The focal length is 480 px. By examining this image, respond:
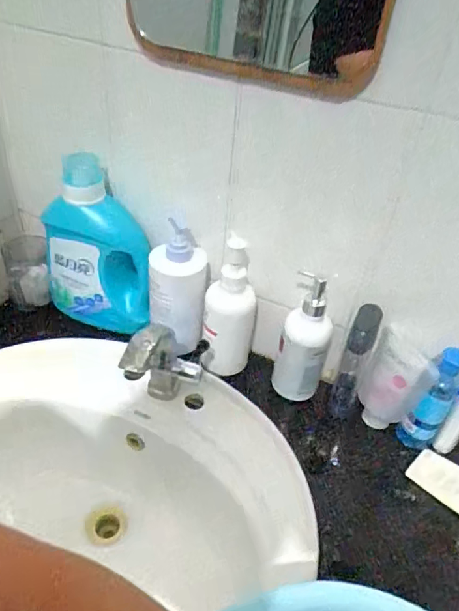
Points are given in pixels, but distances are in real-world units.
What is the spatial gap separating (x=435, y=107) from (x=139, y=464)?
1.836ft

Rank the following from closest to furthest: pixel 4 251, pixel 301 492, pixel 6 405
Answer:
pixel 301 492 < pixel 6 405 < pixel 4 251

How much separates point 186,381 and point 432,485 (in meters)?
0.34

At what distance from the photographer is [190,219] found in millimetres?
831

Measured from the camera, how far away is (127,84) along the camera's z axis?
56.2 centimetres

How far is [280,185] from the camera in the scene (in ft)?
2.09

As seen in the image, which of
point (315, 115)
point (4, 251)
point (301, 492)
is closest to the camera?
point (315, 115)

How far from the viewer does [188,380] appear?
26.17 inches

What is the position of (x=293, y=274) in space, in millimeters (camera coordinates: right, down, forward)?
(87, -42, 656)

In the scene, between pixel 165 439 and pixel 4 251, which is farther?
pixel 4 251

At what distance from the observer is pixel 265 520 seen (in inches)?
23.30

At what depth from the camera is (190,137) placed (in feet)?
2.22

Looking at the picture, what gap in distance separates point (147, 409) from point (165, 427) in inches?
1.39

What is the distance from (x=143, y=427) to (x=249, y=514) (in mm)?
179

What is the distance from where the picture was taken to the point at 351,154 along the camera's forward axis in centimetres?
54.0

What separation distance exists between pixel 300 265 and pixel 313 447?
266 mm

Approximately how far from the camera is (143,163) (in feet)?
2.40

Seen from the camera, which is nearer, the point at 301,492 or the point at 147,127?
the point at 301,492

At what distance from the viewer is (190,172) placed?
74.4cm

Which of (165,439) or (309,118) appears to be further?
(165,439)

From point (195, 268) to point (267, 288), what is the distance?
10.6cm

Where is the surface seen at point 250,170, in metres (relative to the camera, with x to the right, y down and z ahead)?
(0.028, -0.182, 0.655)

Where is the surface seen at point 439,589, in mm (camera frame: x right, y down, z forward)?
(246, 335, 570)
